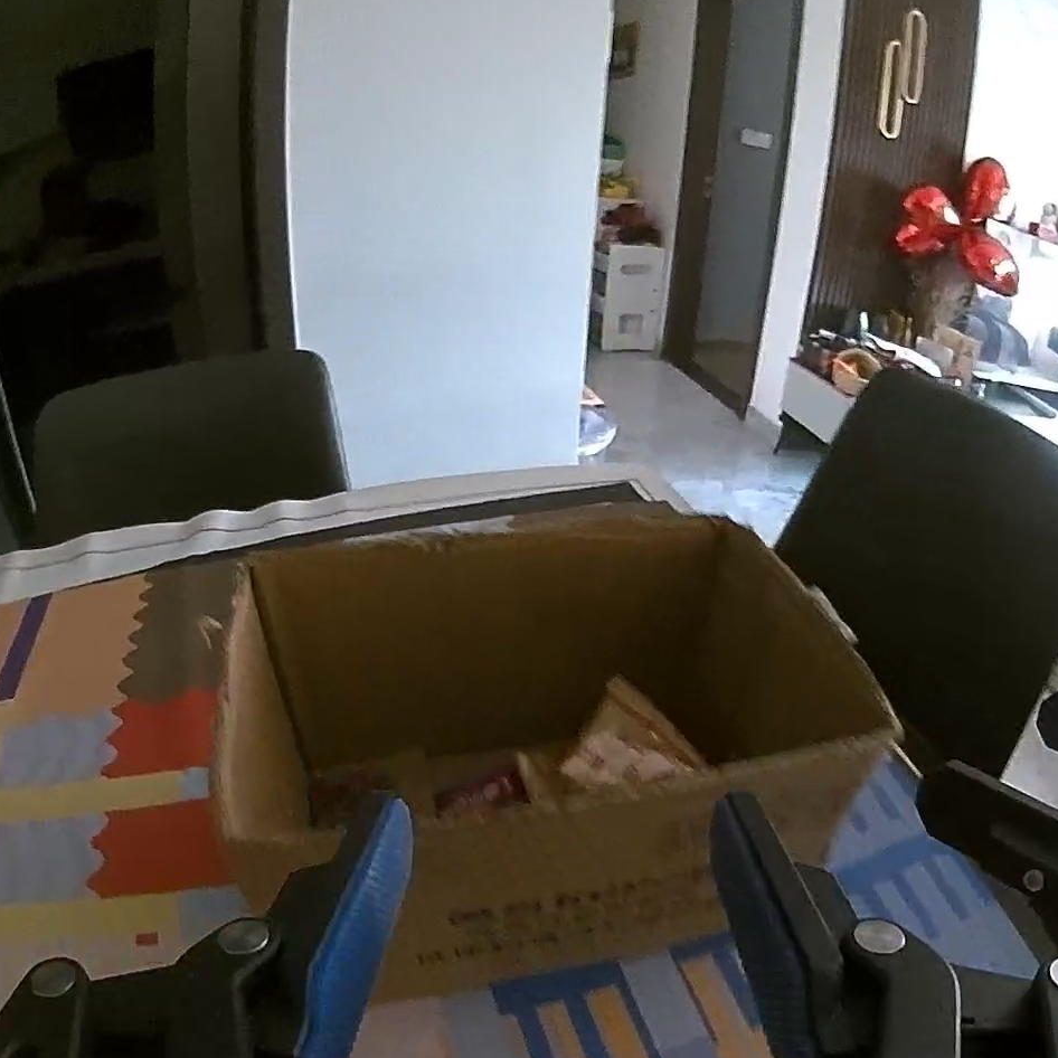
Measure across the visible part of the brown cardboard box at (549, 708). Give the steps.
True span ≈ 19.2 cm
Edge pixels: (529, 527), (577, 962)
Span in the image = √((577 - 529)² + (962 - 527)²) = 438 px
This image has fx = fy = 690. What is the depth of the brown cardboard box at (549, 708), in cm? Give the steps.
Distance from the camera = focal length · true span / span in the image = 690 · 19.2 / 438 = 30.2 cm
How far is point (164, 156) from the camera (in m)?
1.036
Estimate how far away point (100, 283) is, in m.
1.193
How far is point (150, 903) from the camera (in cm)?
29.5
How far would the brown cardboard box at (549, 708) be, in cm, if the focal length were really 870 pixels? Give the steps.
Distance from the camera = focal length · true span / span in the image = 870 · 19.2 / 438 = 38.1 cm
